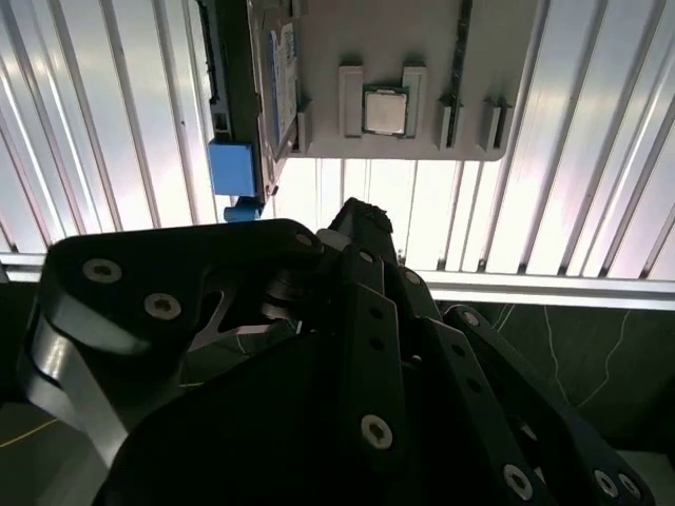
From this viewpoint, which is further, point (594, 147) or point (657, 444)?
point (657, 444)

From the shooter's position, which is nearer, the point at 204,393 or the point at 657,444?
the point at 204,393

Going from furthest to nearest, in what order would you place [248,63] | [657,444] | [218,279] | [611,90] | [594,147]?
[657,444] → [594,147] → [611,90] → [248,63] → [218,279]

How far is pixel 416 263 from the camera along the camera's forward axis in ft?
1.366

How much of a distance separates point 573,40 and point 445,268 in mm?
216

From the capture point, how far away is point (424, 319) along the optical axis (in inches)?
4.06

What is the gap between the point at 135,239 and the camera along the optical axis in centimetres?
8.3

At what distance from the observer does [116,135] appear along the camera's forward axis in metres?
0.362

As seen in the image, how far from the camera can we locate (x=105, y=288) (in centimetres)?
7.0

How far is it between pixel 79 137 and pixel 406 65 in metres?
0.286

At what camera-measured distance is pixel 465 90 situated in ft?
1.048

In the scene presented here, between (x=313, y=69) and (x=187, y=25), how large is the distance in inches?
3.99

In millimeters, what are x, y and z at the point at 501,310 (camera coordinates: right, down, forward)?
(588, 210, 1480)

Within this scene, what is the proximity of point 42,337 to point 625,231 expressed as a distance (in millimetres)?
449

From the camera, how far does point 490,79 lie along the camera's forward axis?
31.5 centimetres

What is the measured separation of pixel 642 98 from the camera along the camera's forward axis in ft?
1.064

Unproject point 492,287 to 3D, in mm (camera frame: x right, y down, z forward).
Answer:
(160, 37, 428)

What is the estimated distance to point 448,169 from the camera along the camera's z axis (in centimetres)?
36.4

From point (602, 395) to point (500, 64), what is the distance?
5.848 feet

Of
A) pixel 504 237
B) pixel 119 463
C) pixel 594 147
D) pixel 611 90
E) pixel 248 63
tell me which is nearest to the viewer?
pixel 119 463

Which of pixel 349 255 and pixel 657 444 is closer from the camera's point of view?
pixel 349 255

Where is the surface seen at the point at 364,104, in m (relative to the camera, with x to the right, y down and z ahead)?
(0.023, -0.114, 0.327)

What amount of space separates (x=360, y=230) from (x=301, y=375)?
0.077 m
